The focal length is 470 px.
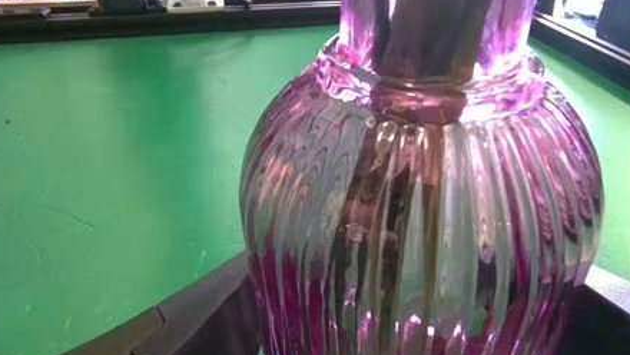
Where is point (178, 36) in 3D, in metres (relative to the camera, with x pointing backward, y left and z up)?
(-0.452, 0.125, 0.131)

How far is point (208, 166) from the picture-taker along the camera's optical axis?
25.1 cm

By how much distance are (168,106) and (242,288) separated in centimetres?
25.3

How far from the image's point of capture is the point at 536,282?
0.215 feet

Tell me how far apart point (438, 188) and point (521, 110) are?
0.061ft

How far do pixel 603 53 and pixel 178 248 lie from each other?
0.344 m

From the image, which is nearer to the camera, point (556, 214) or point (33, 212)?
point (556, 214)

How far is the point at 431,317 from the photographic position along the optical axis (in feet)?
0.213

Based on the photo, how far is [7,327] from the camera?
0.546ft

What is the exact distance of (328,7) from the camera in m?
0.473

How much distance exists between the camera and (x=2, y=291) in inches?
7.13

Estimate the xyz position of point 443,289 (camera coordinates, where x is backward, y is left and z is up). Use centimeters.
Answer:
(-6.4, -1.8, -1.6)

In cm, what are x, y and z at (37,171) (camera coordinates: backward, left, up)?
(-25.3, 14.0, 0.3)

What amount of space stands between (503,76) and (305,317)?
0.048 metres

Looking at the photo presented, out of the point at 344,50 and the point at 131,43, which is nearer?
the point at 344,50

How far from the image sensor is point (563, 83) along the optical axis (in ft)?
1.094

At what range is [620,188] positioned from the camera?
219 millimetres

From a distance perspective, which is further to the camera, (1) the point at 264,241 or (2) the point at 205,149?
(2) the point at 205,149

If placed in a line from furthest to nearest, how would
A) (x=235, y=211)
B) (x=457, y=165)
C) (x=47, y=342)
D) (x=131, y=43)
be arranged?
(x=131, y=43) → (x=235, y=211) → (x=47, y=342) → (x=457, y=165)

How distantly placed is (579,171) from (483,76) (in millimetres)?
22

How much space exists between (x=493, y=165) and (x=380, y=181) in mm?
16

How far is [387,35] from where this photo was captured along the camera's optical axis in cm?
6.4

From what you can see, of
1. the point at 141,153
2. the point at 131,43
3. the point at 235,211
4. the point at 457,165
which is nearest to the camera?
the point at 457,165
